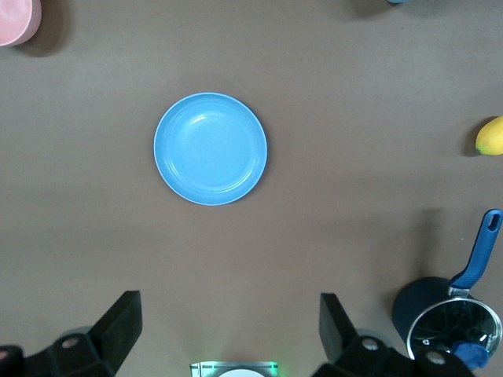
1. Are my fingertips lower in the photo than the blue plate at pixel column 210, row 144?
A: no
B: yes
B
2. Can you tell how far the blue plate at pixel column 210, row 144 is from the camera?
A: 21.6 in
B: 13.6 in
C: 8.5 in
A
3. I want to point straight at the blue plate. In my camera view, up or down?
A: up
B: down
A
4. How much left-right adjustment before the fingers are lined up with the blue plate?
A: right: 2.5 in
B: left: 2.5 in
B
